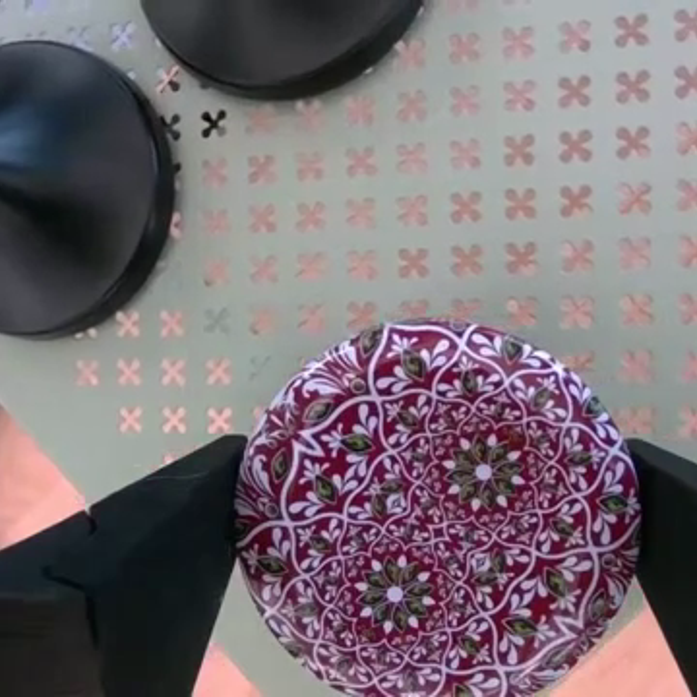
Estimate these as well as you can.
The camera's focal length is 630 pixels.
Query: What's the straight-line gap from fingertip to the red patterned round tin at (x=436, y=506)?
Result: approx. 1.8 cm
